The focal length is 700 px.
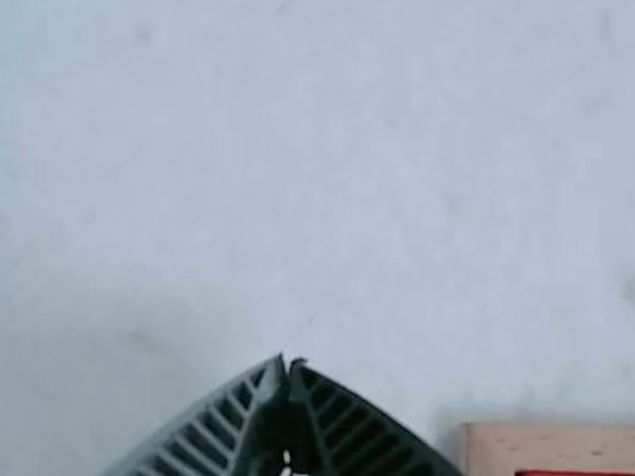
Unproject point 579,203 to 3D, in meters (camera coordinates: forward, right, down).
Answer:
(0.171, 0.064, -0.008)

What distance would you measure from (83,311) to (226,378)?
0.036 metres

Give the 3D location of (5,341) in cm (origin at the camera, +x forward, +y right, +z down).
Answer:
(15.8, -7.0, 2.3)

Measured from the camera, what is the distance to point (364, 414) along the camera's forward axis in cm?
11.1

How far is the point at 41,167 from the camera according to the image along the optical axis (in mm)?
171

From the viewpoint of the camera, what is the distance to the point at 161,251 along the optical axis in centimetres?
16.5

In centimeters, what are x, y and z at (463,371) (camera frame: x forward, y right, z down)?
(15.8, 3.3, 3.0)

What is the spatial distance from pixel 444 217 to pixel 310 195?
0.107ft

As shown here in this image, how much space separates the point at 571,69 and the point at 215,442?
134 mm

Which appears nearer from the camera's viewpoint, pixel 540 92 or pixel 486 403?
pixel 486 403

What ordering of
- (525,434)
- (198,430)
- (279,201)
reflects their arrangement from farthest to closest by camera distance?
(279,201) → (525,434) → (198,430)

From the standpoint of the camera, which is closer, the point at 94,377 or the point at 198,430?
the point at 198,430

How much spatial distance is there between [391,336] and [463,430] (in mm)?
26

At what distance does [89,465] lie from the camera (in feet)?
0.492

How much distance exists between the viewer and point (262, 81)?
17.9cm

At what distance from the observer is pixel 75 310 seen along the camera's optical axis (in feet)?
0.526

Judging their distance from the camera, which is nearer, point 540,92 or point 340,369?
point 340,369

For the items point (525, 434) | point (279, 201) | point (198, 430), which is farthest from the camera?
point (279, 201)

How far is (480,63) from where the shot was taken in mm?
182

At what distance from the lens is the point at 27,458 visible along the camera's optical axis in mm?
150

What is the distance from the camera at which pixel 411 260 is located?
16.5 centimetres

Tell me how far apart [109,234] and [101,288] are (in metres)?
0.013

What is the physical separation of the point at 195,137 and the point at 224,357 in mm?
55
